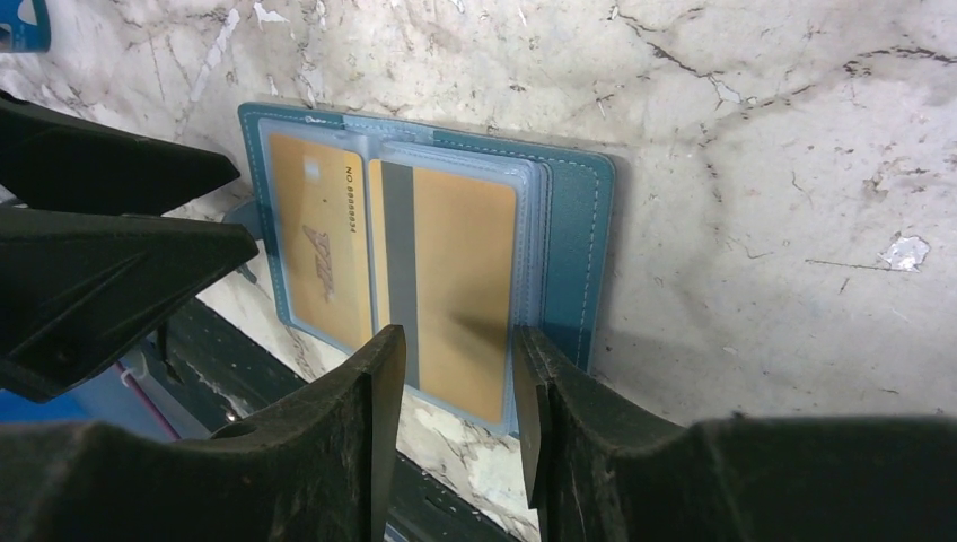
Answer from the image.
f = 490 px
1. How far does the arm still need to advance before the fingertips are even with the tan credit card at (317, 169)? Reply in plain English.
6.3 centimeters in the pointing direction.
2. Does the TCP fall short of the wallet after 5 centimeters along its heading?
no
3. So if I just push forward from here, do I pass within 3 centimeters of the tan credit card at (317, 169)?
no
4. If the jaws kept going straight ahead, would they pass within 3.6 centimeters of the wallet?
yes
